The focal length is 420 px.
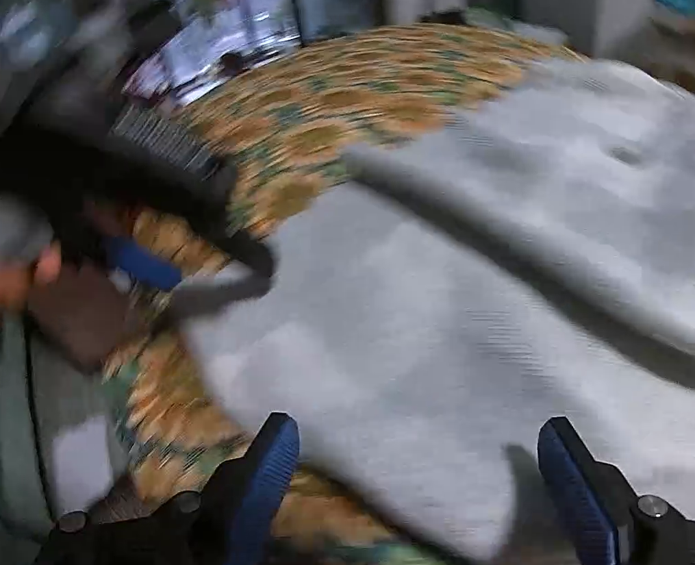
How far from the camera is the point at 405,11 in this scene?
212.2 cm

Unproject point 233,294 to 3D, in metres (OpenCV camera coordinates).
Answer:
(-0.059, 0.006, 0.211)

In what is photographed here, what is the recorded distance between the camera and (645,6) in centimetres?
156.3

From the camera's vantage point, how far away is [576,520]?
0.249 ft

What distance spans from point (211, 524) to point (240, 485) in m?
0.013

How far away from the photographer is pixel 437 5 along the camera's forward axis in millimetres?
2176

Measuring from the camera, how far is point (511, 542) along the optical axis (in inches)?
4.04

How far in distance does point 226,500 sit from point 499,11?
3.014 metres

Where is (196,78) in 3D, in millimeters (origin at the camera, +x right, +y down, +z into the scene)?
(-1274, -1633, 2985)

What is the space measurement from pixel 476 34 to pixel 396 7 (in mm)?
2036

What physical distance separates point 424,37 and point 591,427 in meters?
0.540

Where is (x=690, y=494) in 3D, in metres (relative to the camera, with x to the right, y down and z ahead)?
(0.111, 0.071, 0.092)

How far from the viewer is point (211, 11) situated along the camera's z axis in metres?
2.402

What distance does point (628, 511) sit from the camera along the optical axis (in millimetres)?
64

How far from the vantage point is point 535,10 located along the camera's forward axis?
208.2 centimetres

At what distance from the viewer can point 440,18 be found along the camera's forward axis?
2.213 metres
